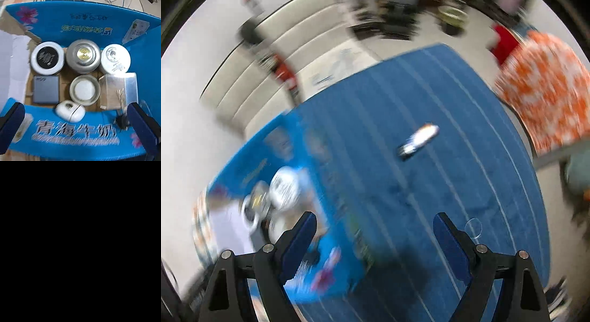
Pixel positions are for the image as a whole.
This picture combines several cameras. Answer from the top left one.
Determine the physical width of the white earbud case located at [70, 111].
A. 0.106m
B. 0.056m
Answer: B
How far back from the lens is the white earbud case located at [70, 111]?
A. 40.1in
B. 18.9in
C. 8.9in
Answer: C
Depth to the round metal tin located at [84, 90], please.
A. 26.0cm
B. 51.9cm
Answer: A
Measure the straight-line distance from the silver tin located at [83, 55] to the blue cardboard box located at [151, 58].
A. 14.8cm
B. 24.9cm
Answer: A
